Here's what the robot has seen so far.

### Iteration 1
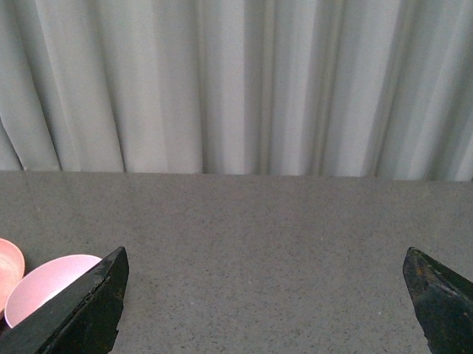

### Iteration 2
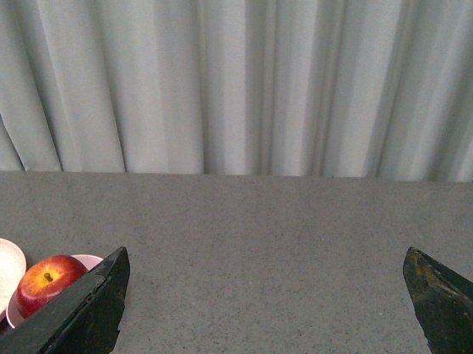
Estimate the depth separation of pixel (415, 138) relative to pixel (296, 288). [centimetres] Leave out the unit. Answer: 24.0
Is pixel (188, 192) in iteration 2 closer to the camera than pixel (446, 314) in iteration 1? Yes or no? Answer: no
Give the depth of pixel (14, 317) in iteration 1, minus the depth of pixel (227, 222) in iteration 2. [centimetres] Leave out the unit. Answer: -20.7
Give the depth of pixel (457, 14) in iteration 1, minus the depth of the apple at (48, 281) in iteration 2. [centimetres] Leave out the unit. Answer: 22.0
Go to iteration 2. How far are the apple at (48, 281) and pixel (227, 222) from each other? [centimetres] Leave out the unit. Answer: 30.1
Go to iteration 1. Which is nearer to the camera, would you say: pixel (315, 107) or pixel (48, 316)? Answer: pixel (48, 316)
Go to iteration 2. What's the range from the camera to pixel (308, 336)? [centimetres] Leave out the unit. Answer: 39.4
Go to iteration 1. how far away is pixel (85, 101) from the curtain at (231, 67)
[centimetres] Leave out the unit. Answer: 28.7
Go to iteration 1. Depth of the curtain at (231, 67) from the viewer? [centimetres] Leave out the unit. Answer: 62.8
